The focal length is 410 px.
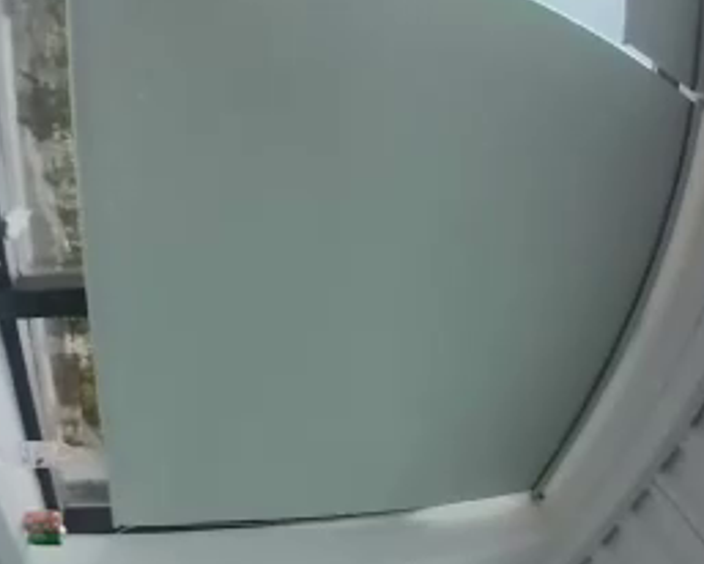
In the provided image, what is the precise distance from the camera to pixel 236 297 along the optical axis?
96.9 cm

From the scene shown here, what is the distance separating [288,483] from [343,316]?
2.050 ft

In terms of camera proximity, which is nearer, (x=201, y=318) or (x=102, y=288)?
(x=102, y=288)

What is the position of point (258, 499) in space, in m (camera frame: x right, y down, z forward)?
(-0.275, 0.737, 1.271)

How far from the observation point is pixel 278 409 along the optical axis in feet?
3.76

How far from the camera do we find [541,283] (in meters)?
1.37

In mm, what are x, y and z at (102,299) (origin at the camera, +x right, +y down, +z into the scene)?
(-548, 22, 820)

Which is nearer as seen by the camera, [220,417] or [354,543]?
[220,417]

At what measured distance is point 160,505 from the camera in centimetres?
111.2

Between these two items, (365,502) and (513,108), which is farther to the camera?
(365,502)

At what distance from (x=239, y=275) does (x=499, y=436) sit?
123.9cm

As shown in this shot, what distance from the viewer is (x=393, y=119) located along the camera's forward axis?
98.6cm

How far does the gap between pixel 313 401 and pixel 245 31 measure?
0.94m

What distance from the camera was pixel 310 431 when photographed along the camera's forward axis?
1.23 m

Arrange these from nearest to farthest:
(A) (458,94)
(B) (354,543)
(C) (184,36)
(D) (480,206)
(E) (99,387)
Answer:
(C) (184,36), (E) (99,387), (A) (458,94), (D) (480,206), (B) (354,543)

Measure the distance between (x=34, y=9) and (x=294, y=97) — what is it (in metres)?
0.62

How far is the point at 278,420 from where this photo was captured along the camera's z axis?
3.817 ft

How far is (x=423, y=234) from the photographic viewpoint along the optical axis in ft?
3.69

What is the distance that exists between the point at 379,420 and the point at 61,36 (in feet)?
4.47

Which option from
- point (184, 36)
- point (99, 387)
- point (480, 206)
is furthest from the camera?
point (480, 206)

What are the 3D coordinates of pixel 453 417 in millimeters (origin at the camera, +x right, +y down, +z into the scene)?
(366, 448, 1460)

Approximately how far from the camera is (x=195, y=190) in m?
0.84

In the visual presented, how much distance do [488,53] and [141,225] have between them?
0.91m
